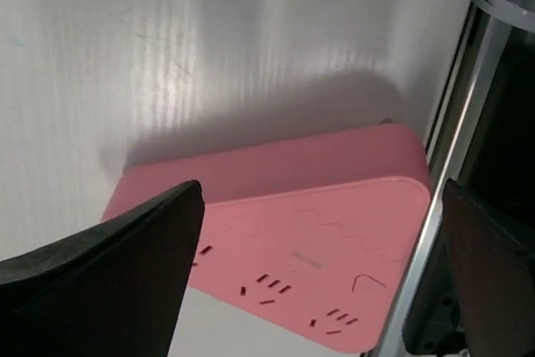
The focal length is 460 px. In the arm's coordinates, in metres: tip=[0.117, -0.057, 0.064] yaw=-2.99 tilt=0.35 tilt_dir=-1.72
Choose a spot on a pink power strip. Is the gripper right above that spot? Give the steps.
Pink power strip: at (312, 221)
Where the gripper would land: (314, 141)
Error right in the picture ≈ -0.002 m
Error up in the picture ≈ -0.028 m
Picture right, in the arm's axes = (cos(yaw), sin(yaw)) = (cos(-2.99), sin(-2.99)) = (-0.989, -0.151)
Picture up, in the arm's axes = (-sin(yaw), cos(yaw)) = (0.151, -0.989)
Move = error right × picture right + error up × picture up = -0.002 × (-0.989, -0.151) + (-0.028) × (0.151, -0.989) = (-0.002, 0.028) m
Target = tip + move = (0.117, -0.057) + (-0.002, 0.028) = (0.115, -0.029) m
Length of the move = √((-0.002)² + 0.028²) = 0.028 m
Lined up (within 0.02 m)? 0.028 ≥ 0.02, so no
